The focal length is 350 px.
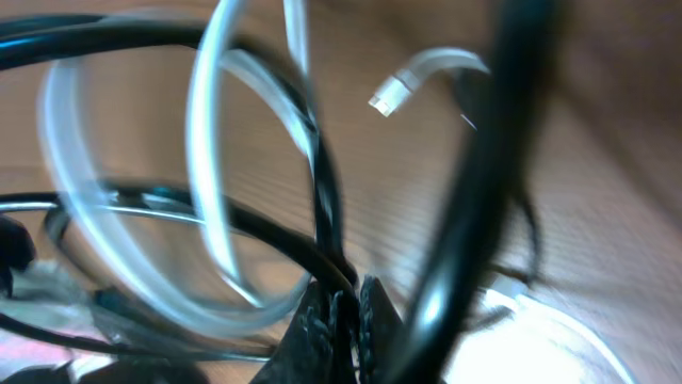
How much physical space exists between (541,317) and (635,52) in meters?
0.127

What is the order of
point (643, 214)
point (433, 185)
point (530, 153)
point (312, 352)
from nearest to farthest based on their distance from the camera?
1. point (312, 352)
2. point (643, 214)
3. point (530, 153)
4. point (433, 185)

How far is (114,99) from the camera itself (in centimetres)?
48.4

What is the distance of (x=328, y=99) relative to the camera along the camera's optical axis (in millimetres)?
248

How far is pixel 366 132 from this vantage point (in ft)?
0.755

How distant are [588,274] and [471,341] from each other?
0.071 metres

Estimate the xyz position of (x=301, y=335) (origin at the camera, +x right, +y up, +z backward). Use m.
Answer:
(-0.007, -0.027, -0.065)

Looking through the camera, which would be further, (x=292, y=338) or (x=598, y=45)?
(x=598, y=45)

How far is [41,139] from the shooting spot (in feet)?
2.264

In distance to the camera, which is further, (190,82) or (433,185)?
(190,82)

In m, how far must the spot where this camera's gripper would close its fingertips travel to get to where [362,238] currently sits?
0.142

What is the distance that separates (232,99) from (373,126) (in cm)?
15.6

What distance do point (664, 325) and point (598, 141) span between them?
8.2 cm

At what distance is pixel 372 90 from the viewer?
22.5cm

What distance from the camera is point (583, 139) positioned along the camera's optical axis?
0.158 meters

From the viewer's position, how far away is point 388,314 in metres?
0.073

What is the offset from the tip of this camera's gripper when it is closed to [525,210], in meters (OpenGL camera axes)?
(0.095, 0.025, -0.079)

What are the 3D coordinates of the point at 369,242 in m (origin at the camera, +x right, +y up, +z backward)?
(0.021, -0.035, -0.233)

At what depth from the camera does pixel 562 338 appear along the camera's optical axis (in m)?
0.167

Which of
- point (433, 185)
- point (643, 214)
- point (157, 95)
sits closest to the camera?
point (643, 214)

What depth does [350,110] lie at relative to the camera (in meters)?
0.237

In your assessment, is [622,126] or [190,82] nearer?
[622,126]

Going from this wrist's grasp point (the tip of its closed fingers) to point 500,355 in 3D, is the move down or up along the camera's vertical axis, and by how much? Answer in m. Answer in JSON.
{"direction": "down", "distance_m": 0.054}

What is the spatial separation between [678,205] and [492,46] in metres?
0.107

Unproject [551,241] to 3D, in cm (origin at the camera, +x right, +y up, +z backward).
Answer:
(10.4, -2.5, -16.8)

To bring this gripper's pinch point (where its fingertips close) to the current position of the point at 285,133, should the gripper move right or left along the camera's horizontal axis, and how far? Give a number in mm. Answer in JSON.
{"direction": "left", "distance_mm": 42}

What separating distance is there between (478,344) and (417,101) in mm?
143
